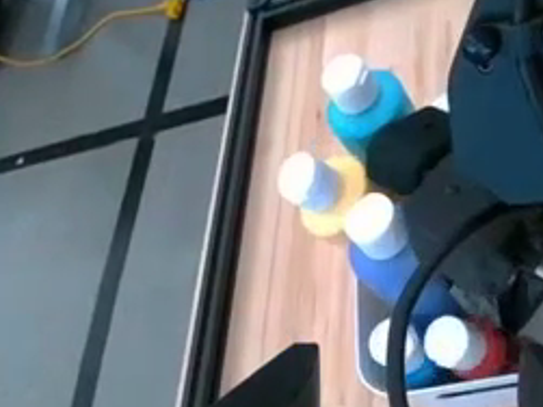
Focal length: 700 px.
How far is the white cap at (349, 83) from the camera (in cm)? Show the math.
True size: about 3.3 cm
Edge pixels: (336, 57), (362, 109)
Size in the image = sqrt((362 - 336)^2 + (109 - 57)^2) = 58 px
Depth = focal length * true size / size in the image = 700 * 3.3 / 58 = 39.8 cm
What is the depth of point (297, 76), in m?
0.67
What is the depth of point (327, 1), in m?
0.68
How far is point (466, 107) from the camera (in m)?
0.23
